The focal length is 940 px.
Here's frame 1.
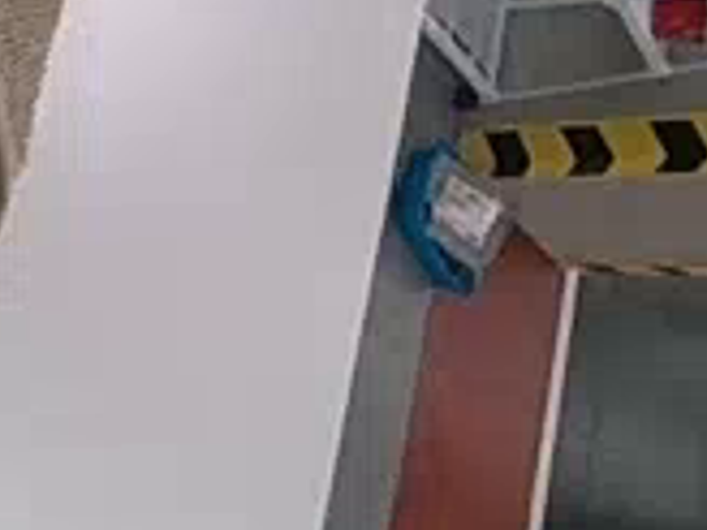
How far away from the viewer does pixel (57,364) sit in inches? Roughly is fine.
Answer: 10 inches
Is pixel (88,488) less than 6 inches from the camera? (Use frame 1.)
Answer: No
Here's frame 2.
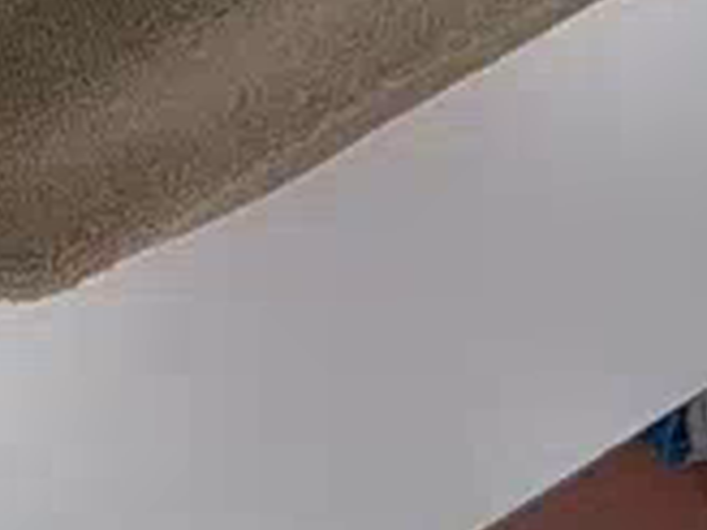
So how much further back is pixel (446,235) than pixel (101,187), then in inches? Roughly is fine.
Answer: 4 inches
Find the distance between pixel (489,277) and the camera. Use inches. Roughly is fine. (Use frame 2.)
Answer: 15 inches
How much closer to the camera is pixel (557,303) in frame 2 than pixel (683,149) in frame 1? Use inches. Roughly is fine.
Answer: 64 inches
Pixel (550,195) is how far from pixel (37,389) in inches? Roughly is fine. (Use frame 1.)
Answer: 87 inches
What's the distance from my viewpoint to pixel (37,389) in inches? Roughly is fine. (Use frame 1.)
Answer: 10 inches
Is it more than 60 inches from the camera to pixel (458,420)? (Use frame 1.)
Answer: Yes
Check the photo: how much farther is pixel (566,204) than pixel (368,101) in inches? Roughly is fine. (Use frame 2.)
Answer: 4 inches
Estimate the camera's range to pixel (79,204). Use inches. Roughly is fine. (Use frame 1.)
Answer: 10 inches
